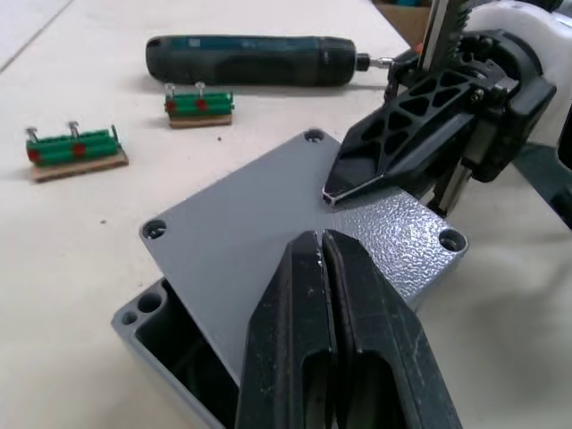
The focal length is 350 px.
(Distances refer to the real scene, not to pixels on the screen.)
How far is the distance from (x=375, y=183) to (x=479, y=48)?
0.266 feet

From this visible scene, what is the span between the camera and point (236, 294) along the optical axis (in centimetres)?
9.7

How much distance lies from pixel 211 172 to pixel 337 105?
133mm

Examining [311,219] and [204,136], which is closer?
[311,219]

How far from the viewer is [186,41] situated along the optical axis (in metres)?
0.27

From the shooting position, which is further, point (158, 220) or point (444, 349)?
point (444, 349)

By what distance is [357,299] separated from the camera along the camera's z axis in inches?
2.56

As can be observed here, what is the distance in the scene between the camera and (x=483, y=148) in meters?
0.14

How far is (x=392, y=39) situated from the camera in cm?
42.0

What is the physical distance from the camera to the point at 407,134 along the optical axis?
118 millimetres

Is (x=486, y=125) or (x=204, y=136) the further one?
(x=204, y=136)

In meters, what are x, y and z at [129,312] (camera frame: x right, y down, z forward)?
(-0.046, 0.029, 0.102)

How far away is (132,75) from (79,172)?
129 mm

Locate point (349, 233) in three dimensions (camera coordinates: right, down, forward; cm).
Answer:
(2.0, 0.7, 10.9)

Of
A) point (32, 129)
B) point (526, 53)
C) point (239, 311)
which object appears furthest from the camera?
point (32, 129)

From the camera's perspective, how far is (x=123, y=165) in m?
0.21

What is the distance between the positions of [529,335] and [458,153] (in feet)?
0.30

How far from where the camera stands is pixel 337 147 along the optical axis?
12.8cm

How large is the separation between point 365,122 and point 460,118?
3.8 centimetres

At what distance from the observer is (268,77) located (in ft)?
0.96

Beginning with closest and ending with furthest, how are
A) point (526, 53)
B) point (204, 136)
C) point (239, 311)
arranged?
point (239, 311), point (526, 53), point (204, 136)

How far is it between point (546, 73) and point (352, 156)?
0.10m

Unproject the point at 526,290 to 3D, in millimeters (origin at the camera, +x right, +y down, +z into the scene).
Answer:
(122, 40, 177)
